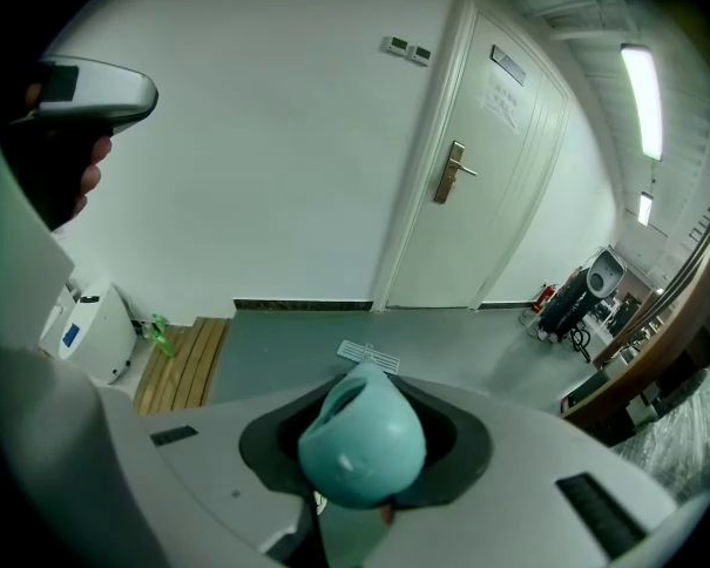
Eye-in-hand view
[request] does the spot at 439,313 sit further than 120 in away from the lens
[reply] no
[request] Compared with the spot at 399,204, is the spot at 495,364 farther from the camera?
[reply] yes
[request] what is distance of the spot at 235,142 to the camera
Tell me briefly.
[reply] 24.2 in.
